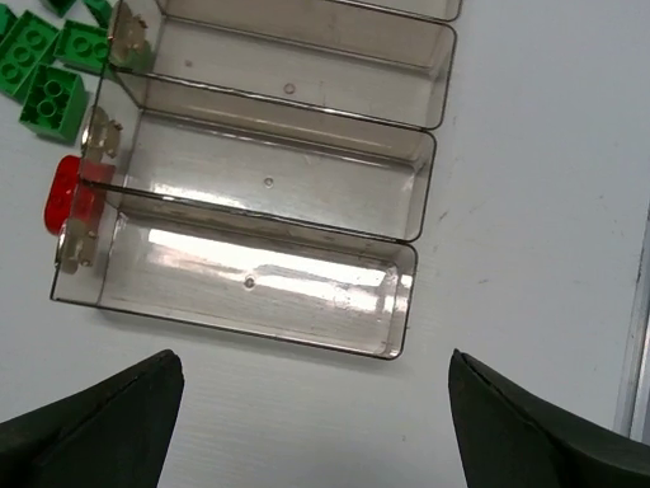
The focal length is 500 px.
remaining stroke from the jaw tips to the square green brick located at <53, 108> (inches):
10.5
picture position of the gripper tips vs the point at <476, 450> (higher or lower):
higher
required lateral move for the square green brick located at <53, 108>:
left
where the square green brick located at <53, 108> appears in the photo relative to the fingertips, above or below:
above
